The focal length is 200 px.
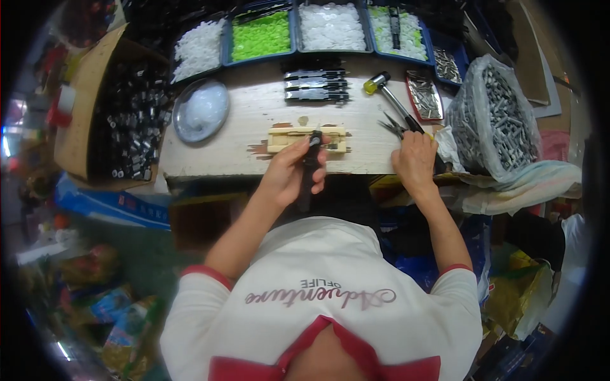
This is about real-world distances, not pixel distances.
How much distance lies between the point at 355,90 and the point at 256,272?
366mm

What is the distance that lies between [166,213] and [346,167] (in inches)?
30.67

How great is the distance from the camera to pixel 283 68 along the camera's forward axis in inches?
13.39

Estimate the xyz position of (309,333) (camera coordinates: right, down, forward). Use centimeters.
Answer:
(1.1, 15.5, 15.9)

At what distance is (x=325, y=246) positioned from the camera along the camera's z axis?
11.52 inches

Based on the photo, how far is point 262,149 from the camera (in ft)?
1.20

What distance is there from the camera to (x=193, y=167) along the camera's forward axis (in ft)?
1.23

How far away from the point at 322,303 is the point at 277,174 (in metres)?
0.17

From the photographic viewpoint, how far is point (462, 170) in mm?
317

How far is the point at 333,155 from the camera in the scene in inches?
13.76

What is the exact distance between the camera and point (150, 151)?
14.28 inches

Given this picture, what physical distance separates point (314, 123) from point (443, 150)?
0.27 meters

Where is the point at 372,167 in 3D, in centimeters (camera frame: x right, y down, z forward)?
(13.9, -3.1, 35.1)

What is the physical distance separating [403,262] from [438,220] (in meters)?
0.55

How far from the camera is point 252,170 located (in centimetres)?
36.7

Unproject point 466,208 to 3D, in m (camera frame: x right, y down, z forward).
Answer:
(0.424, 0.060, 0.357)

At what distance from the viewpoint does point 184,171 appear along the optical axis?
14.81 inches

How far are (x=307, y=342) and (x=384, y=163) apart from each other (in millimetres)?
323
